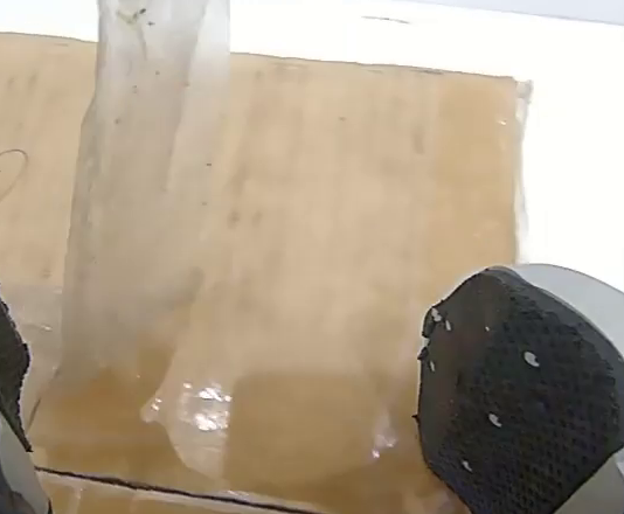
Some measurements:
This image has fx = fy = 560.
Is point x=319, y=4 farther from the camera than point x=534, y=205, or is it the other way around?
point x=319, y=4

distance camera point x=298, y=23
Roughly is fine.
about 14 inches

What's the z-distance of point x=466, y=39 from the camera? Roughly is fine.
about 14 inches

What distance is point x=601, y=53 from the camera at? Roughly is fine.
about 14 inches

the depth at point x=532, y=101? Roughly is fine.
about 14 inches

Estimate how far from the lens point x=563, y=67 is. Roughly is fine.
about 14 inches

